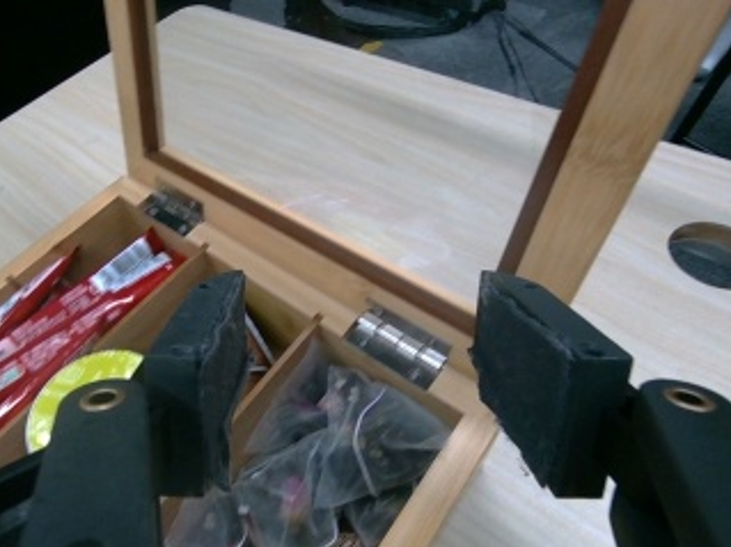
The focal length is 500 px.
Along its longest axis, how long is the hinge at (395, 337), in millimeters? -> 38 mm.
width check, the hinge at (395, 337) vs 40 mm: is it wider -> No.
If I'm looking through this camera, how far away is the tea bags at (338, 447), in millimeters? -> 181 mm.
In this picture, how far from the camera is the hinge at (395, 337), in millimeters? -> 196 mm.
